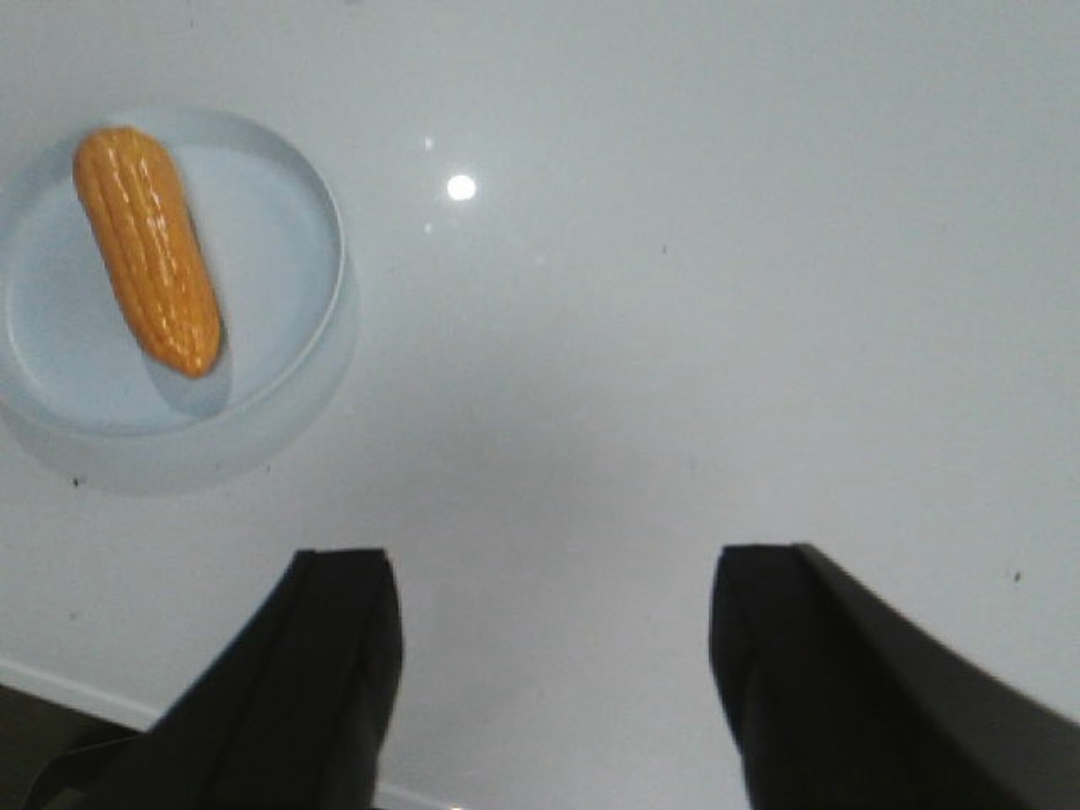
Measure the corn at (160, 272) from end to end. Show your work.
True size ~ 12.7 cm
Opposite edges: (107, 128), (198, 375)
Size in pixels = sqrt((198 - 107)**2 + (375 - 128)**2) = 263 px
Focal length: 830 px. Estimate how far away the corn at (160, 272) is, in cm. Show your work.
Distance from the camera = focal length * true size / size in pixels = 830 * 12.7 / 263 = 40.1 cm
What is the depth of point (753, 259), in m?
0.429
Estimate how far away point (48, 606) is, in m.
0.371
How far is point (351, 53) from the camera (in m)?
0.468
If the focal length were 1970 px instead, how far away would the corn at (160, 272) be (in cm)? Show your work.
Distance from the camera = focal length * true size / size in pixels = 1970 * 12.7 / 263 = 95.1 cm
